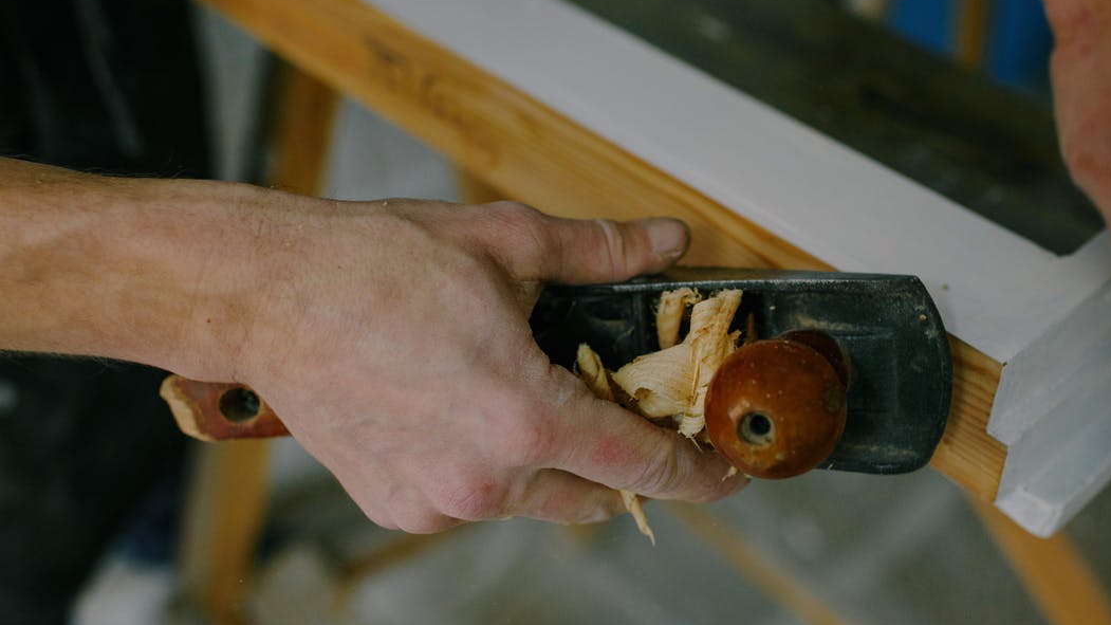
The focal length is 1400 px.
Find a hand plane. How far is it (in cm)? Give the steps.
Position in the image: (770, 306)
Edge pixels: (167, 382), (947, 344)
Apparent span = sqrt((947 - 167)**2 + (382 - 344)**2) = 781 px
Real span ~ 26.1 cm
Distance = focal length * real span / apparent span = 1400 * 26.1 / 781 = 46.8 cm
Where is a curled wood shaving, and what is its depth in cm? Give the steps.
Position in the image: (670, 369)
Edge pixels: (622, 499), (721, 291)
Apparent span = sqrt((721 - 622)**2 + (499 - 291)**2) = 230 px
Real span ~ 7.8 cm
Distance = focal length * real span / apparent span = 1400 * 7.8 / 230 = 47.5 cm
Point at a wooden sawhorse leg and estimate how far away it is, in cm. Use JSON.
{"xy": [243, 464], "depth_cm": 94.6}
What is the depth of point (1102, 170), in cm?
56.9
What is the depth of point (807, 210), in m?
0.536
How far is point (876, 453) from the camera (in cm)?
47.6
